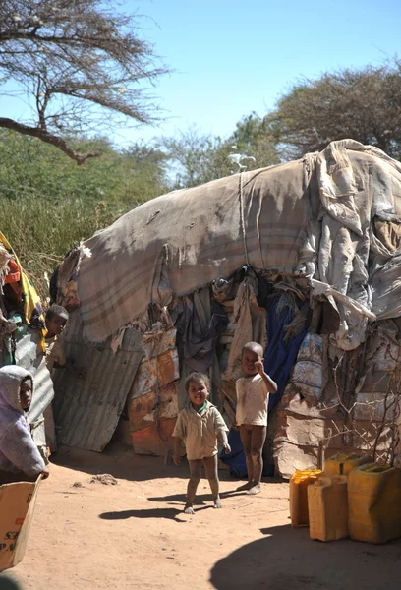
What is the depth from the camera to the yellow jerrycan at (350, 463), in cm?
633.6
